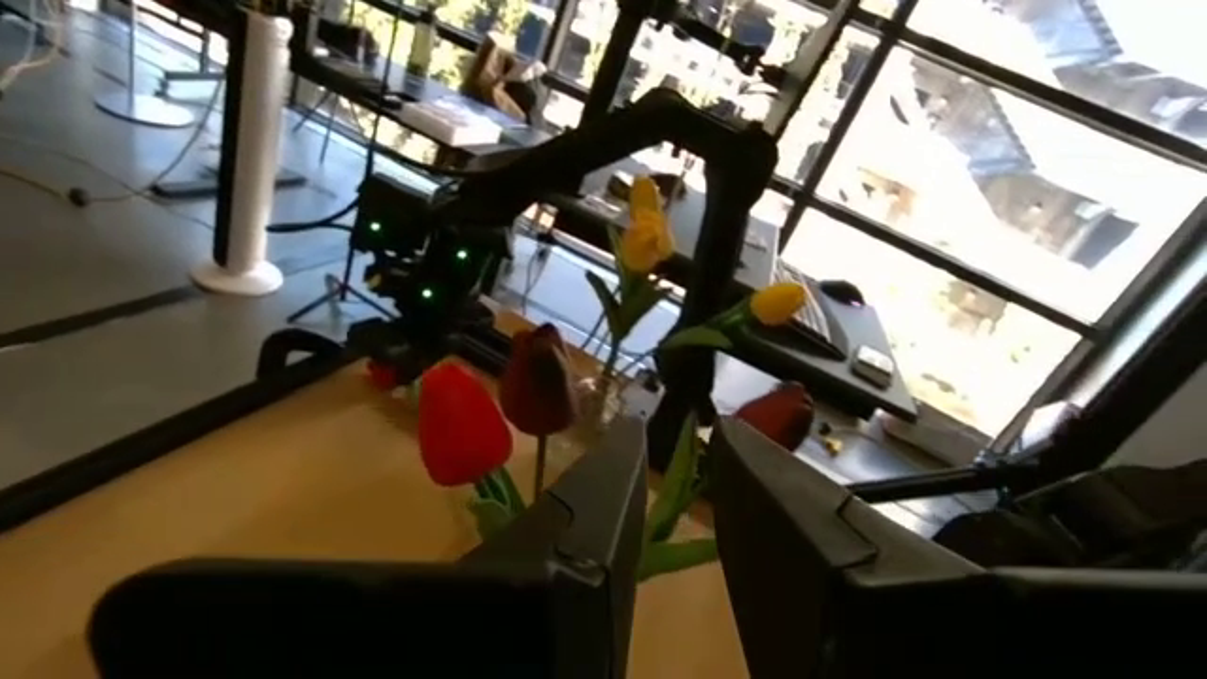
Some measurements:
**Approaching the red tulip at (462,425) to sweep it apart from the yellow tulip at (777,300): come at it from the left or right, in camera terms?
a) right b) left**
a)

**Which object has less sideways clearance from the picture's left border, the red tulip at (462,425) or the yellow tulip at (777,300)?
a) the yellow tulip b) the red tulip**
b)

